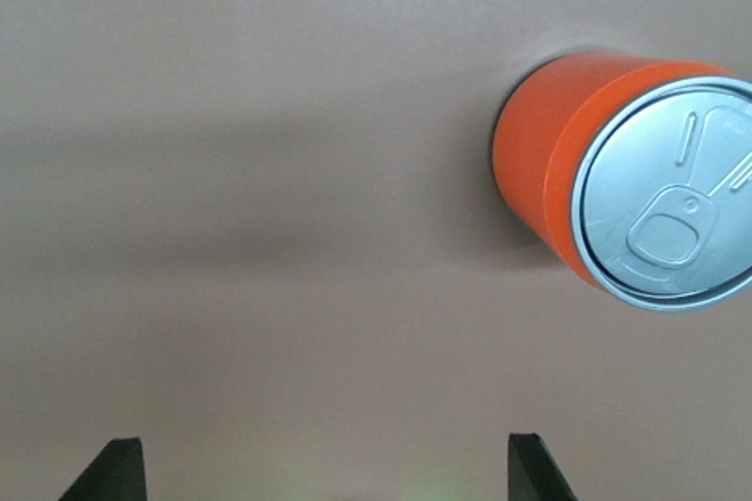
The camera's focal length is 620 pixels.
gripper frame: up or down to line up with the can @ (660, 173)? up
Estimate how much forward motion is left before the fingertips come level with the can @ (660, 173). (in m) 0.256 meters
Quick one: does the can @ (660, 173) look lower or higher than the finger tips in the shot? higher
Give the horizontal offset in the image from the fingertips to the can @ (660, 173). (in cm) right by 20.9 centimeters
